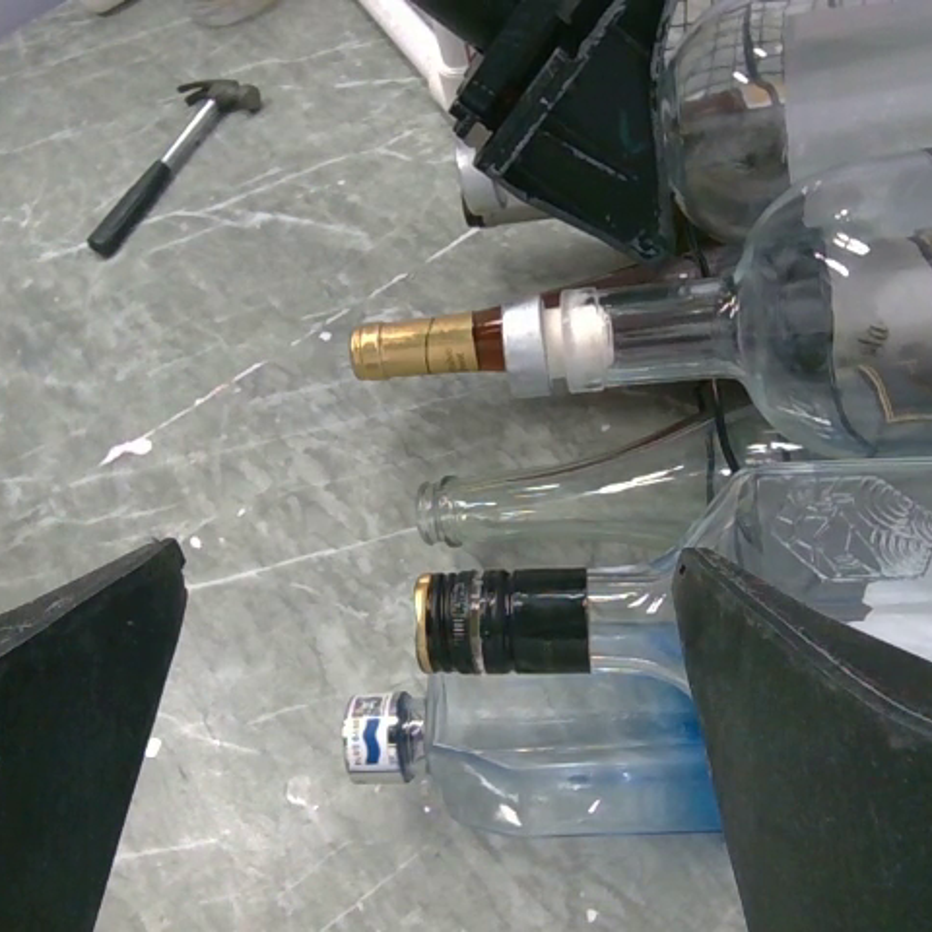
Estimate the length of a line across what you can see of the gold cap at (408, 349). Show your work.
True span ≈ 6.0 cm
Endpoints: (350, 356), (471, 342)
Apparent span = √((471 − 350)² + (356 − 342)²) = 122 px
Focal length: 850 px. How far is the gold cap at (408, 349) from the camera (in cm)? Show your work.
Depth = focal length × true span / apparent span = 850 × 6.0 / 122 = 41.8 cm
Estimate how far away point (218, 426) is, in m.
0.49
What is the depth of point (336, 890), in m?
0.36
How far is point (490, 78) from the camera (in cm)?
27.6
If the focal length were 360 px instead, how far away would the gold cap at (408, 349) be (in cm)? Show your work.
Depth = focal length × true span / apparent span = 360 × 6.0 / 122 = 17.7 cm
